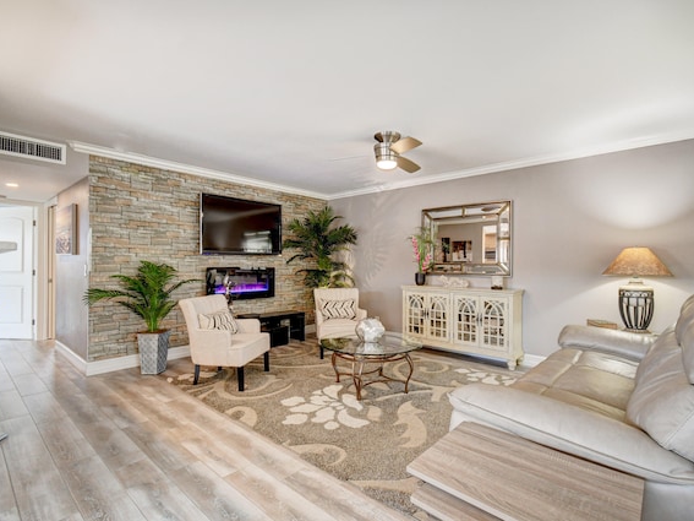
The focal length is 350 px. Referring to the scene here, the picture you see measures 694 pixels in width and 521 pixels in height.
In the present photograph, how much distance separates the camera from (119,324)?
4.16 meters

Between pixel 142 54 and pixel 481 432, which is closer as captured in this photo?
pixel 481 432

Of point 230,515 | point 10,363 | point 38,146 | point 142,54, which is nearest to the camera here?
point 230,515

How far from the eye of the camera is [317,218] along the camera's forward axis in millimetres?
6000

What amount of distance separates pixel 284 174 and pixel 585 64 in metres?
3.74

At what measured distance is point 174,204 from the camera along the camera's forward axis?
462 cm

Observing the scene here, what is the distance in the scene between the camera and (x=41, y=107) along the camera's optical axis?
293 cm

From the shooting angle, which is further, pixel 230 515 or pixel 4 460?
pixel 4 460

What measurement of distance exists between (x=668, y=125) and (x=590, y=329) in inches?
78.6

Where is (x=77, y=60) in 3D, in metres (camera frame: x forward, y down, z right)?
(2.27, -1.24, -1.67)

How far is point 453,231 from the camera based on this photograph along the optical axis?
488 centimetres

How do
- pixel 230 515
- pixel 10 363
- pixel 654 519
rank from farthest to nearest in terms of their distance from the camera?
pixel 10 363, pixel 230 515, pixel 654 519

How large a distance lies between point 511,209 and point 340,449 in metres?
3.48

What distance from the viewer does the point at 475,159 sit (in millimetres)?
4190

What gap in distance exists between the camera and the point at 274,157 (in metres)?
4.22

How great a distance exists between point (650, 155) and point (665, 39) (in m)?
1.96

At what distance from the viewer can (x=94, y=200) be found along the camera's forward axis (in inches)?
157

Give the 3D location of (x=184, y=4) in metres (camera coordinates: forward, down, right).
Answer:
(1.75, -1.25, -0.79)

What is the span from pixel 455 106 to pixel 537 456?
8.21 feet

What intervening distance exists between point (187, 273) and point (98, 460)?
9.07 ft

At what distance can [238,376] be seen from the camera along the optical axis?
3.42 meters

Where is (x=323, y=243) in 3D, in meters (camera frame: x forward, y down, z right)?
(6.05, -0.29, -0.39)

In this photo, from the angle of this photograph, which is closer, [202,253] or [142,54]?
[142,54]
